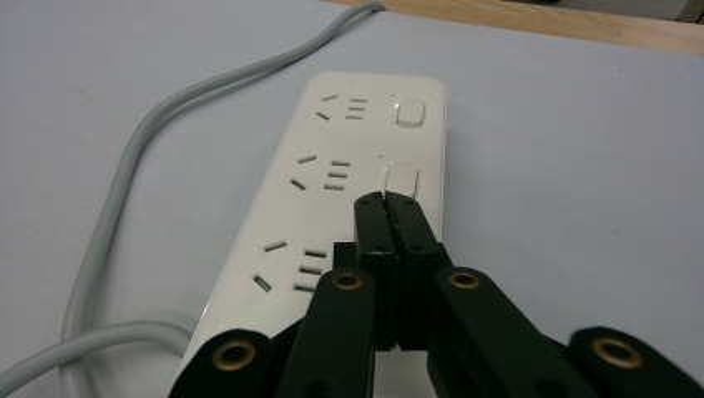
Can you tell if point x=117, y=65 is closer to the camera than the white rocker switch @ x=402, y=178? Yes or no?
no

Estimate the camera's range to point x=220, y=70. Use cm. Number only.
24.6

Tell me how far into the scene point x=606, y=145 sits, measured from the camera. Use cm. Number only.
18.2

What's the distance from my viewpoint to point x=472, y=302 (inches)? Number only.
2.5

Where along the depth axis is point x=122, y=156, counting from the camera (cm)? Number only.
19.1

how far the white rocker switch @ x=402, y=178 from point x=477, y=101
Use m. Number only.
0.103

